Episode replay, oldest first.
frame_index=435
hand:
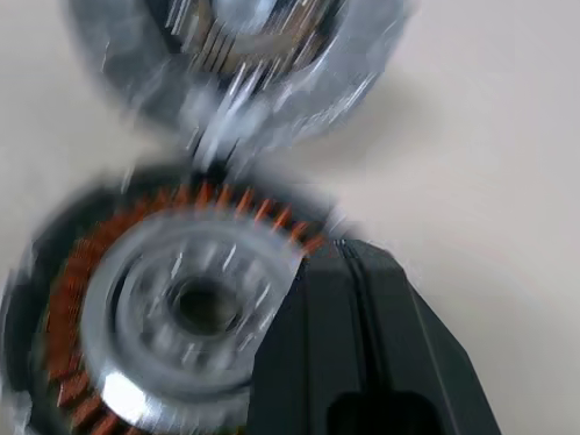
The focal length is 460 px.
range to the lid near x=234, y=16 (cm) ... 12.6
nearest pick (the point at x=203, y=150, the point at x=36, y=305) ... point at x=36, y=305
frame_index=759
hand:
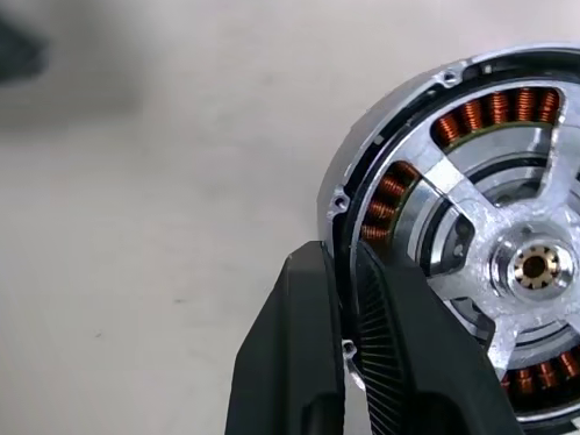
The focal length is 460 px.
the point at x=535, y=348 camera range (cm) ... 9.4
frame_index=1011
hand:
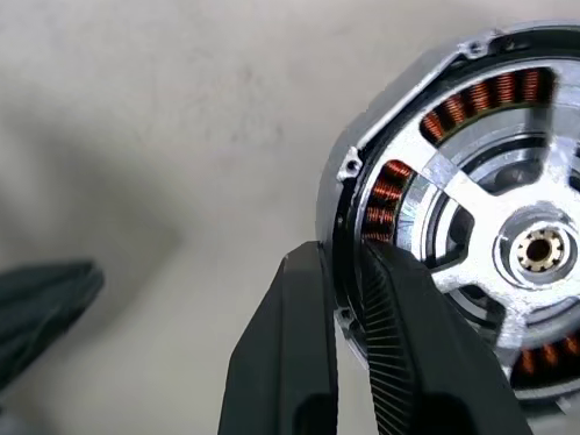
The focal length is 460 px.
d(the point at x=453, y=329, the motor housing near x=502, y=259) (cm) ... 2.9
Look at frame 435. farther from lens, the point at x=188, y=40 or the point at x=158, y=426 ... point at x=188, y=40
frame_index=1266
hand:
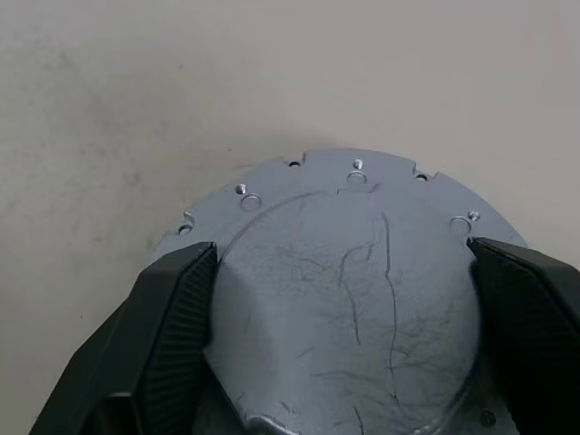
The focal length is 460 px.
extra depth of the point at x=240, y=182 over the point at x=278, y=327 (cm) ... 2.2
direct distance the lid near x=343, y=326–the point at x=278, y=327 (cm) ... 1.2
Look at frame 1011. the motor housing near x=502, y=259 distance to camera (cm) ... 8.9
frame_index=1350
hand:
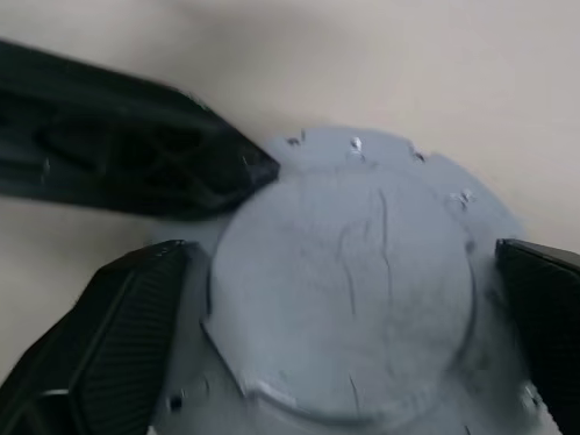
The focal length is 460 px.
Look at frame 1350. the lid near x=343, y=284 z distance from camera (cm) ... 9.0
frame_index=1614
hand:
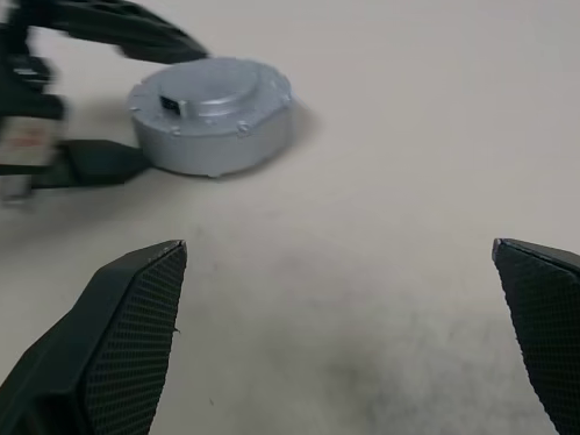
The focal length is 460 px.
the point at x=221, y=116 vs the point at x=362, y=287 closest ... point at x=362, y=287
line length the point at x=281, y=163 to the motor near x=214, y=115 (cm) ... 4.5
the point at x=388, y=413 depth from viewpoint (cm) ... 15.4
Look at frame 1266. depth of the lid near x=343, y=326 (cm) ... 8.5
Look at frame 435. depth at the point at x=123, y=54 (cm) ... 11.9
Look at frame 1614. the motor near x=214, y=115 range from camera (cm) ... 24.0
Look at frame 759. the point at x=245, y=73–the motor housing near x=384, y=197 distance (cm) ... 9.5
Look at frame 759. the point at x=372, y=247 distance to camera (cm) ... 8.4
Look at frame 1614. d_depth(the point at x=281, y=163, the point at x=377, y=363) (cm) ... 8.9
